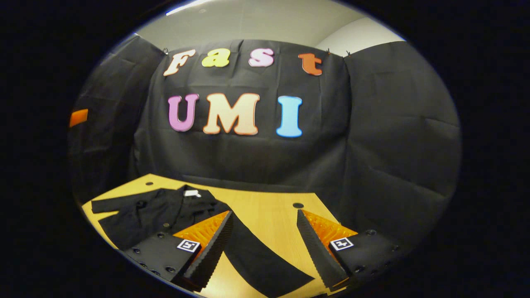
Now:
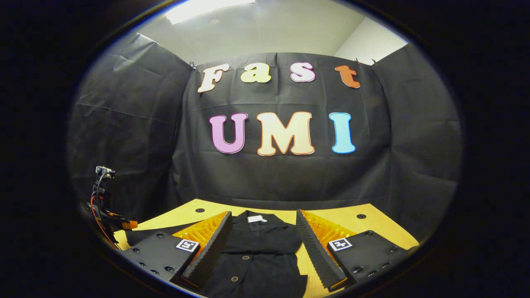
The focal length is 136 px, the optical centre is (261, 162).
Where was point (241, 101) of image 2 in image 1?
[196, 83]
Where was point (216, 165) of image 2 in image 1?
[170, 142]
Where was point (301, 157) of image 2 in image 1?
[244, 137]
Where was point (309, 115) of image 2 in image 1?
[256, 97]
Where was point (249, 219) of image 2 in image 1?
[186, 193]
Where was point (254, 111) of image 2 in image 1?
[206, 92]
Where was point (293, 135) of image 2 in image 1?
[238, 116]
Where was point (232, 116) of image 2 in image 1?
[186, 97]
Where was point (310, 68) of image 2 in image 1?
[271, 54]
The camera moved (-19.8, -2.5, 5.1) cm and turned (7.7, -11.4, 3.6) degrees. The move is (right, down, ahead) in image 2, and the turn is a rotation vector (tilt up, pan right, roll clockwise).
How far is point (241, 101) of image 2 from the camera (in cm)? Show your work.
Match in image 1: (196, 83)
Lens distortion: too large to triangulate
Depth by eye ≈ 87.2 cm
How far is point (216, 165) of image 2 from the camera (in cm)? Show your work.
Match in image 1: (170, 142)
Lens distortion: too large to triangulate
Depth by eye ≈ 93.8 cm
